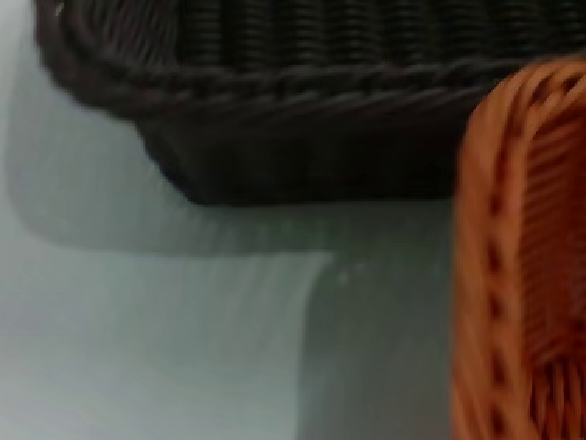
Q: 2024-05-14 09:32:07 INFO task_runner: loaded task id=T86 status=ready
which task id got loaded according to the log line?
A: The loaded task id is T86.
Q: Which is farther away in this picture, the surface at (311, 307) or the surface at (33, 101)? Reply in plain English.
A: Ranking the surface at (311, 307) and the surface at (33, 101) by depth, the farther comes out as the surface at (33, 101).
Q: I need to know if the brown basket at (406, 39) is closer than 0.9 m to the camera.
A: Yes
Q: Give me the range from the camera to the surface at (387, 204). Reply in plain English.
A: The surface at (387, 204) has a depth from the camera of 0.419 m.
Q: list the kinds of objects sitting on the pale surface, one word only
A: Baskets
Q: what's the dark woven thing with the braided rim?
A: It's a black wicker-style basket.
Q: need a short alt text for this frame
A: Two woven baskets on a pale surface
